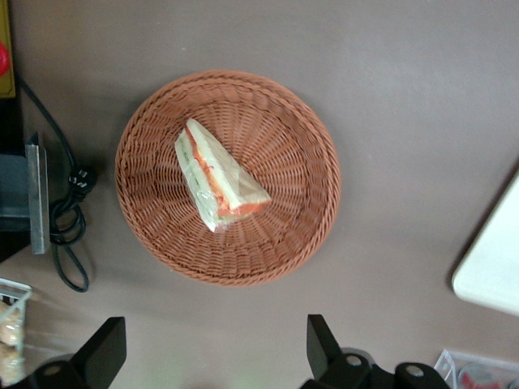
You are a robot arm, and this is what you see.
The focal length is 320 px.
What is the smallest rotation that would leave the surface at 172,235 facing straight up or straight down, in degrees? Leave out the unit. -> 57
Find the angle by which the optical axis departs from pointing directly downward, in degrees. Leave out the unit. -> 20
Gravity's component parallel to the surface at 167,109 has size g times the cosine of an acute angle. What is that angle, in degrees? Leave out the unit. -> 29
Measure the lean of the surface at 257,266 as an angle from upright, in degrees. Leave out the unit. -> 33
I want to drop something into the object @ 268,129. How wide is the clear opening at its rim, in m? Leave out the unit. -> 0.273
